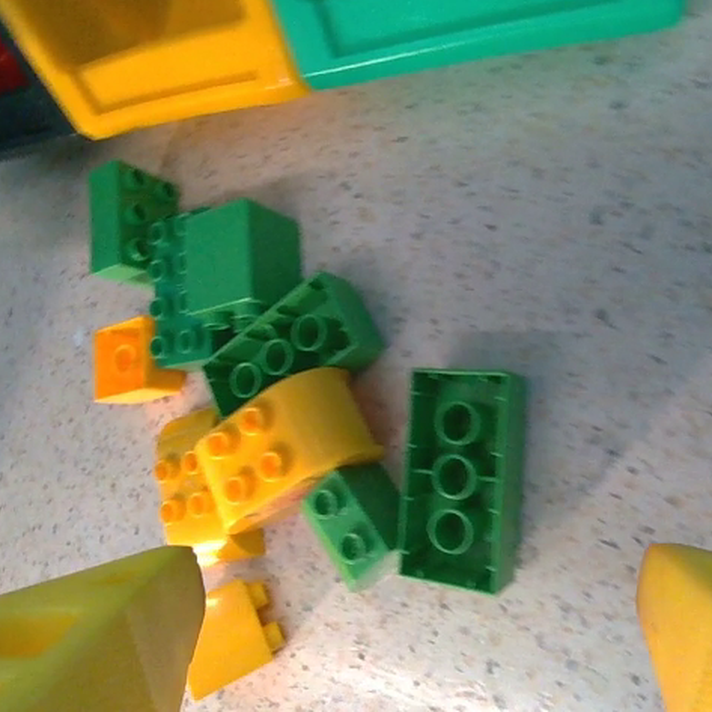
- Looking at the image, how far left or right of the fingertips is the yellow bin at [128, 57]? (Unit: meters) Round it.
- left: 0.11 m
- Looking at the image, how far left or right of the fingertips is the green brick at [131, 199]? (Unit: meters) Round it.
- left: 0.12 m
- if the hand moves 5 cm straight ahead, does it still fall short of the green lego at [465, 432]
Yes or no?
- yes
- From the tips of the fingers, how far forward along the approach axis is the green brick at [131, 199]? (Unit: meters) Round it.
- ~0.18 m
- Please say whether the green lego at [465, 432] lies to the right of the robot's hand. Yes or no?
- yes
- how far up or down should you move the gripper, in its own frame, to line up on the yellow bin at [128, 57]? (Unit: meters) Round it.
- up: 0.08 m
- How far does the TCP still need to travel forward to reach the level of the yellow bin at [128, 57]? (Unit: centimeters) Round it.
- ~18 cm
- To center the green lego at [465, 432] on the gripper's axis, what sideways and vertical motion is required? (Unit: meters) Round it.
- right: 0.02 m and down: 0.03 m
